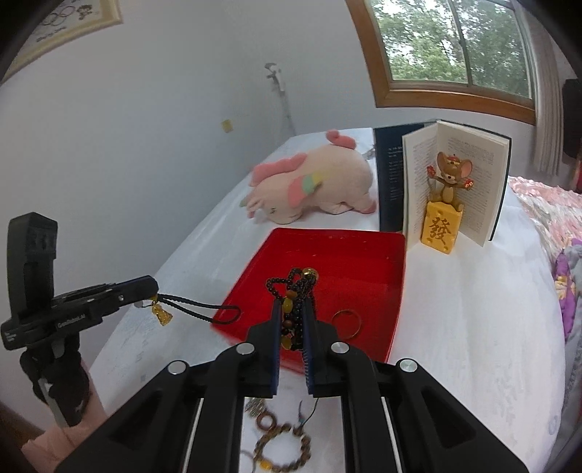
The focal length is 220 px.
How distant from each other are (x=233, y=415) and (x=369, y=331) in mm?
285

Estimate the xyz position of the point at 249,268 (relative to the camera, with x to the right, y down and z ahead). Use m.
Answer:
(-0.071, 0.035, 0.384)

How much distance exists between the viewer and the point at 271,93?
1.512 metres

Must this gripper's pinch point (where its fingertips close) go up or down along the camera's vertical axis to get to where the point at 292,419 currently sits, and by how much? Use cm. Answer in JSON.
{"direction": "down", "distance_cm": 18.6}

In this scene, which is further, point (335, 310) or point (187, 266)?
point (187, 266)

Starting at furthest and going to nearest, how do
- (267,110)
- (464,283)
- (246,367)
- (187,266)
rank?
1. (267,110)
2. (187,266)
3. (464,283)
4. (246,367)

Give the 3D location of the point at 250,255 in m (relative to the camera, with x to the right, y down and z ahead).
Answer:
(-0.091, 0.017, 0.503)

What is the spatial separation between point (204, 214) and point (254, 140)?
0.750 m

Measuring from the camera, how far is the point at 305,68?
1.302 m

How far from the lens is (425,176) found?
30.6 centimetres

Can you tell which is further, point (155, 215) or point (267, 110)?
point (267, 110)

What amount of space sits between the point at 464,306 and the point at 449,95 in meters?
1.708

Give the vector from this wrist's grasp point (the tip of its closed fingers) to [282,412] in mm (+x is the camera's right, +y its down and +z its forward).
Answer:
(-11, 182, 109)

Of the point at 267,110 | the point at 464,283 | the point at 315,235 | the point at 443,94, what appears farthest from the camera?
the point at 267,110

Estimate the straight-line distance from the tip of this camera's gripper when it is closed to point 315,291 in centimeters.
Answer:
25.3

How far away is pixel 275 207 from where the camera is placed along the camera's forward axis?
49.6 cm

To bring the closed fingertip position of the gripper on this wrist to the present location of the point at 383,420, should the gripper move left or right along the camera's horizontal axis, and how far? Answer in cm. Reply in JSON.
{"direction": "right", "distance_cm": 2.4}

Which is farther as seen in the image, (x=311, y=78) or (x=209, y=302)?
(x=311, y=78)

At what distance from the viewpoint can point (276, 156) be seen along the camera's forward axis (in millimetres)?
981

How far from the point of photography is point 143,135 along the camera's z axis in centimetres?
92.9

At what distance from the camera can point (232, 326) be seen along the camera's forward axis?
1.149ft

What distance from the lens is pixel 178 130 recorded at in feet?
3.641

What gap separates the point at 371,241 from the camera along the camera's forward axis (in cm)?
35.6

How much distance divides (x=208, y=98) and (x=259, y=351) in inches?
65.28

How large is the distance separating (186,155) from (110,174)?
0.514 metres

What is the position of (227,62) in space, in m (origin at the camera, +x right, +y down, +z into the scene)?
(-0.481, -1.425, 1.221)

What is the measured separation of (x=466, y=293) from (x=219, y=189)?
1.526 metres
